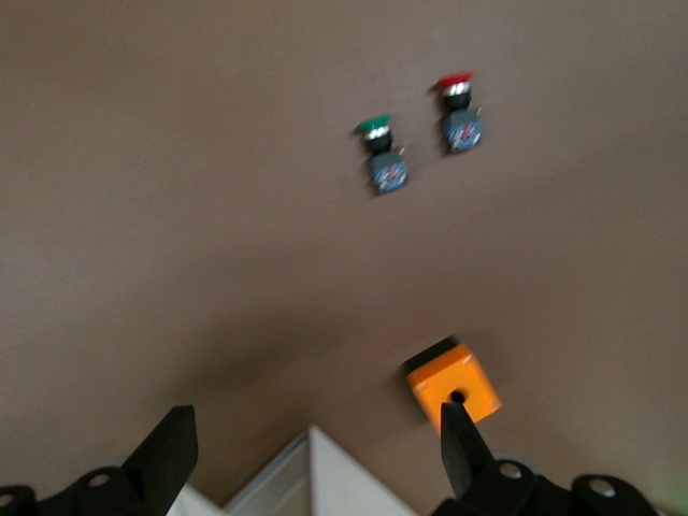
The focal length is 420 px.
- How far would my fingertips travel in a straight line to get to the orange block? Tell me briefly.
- Around 0.330 metres, I'd say.
